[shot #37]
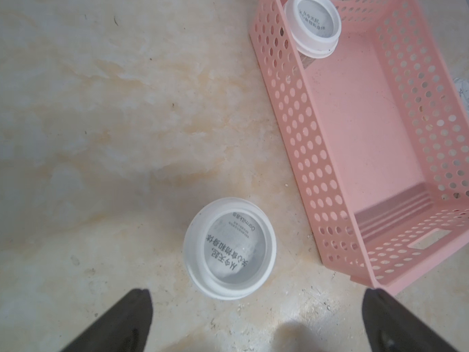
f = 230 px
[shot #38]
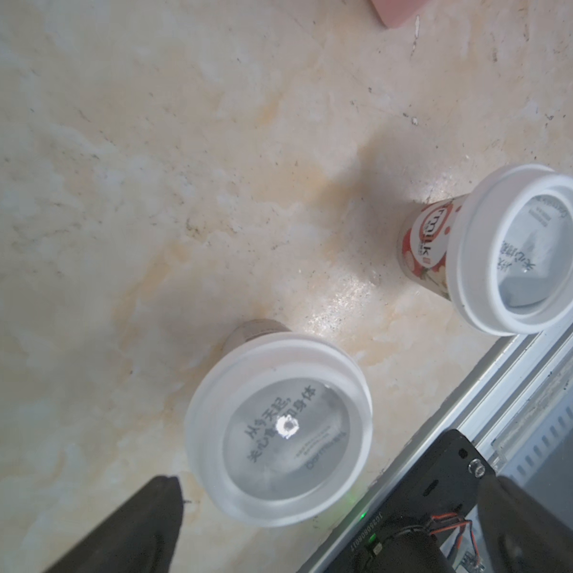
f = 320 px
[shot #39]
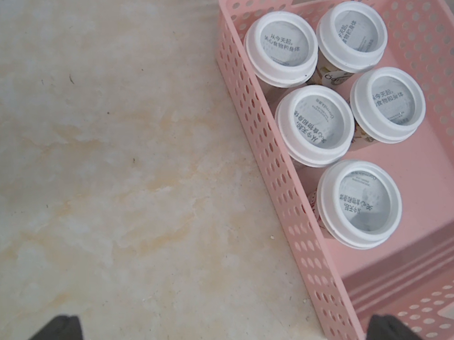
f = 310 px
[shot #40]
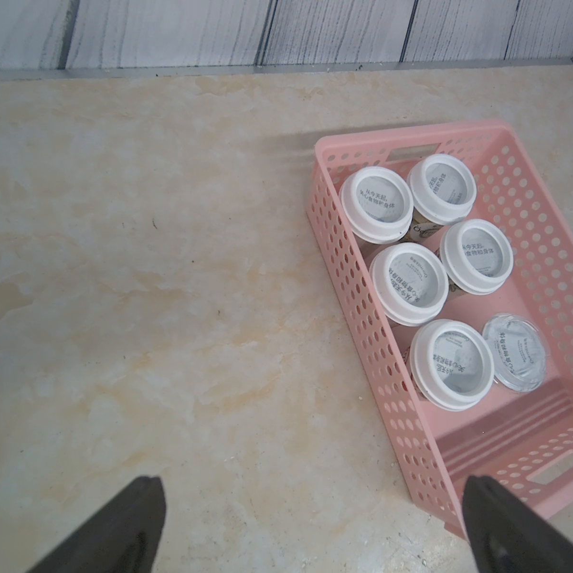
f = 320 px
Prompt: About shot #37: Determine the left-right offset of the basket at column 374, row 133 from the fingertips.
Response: 0.191 meters to the right

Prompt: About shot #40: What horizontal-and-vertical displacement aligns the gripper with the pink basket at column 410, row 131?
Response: 0.110 meters to the right, then 0.084 meters up

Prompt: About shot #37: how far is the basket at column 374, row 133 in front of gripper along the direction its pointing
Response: 0.268 meters

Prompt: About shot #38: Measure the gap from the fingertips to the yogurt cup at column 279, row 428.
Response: 0.030 meters

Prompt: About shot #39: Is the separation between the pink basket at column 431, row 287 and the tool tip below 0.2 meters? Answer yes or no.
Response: No

